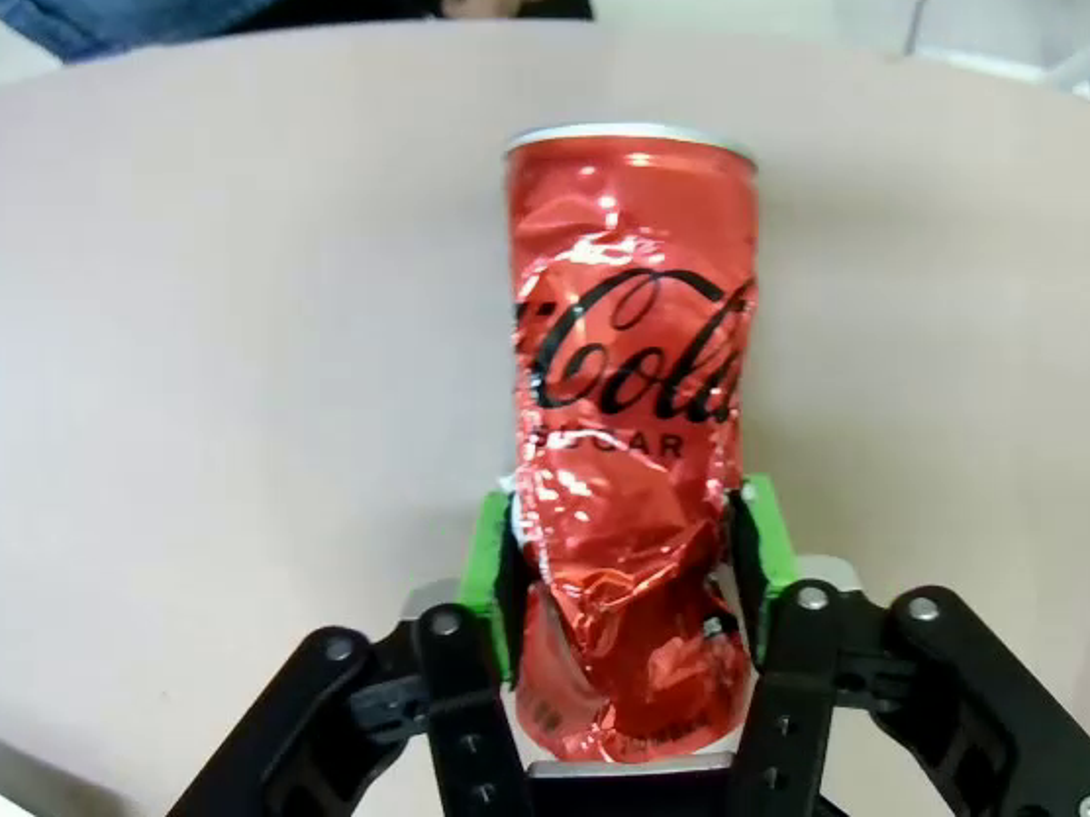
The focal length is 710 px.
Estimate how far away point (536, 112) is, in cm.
14.9
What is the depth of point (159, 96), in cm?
15.1
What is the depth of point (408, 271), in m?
0.152
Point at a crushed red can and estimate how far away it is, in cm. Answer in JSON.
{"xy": [630, 214], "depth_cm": 11.8}
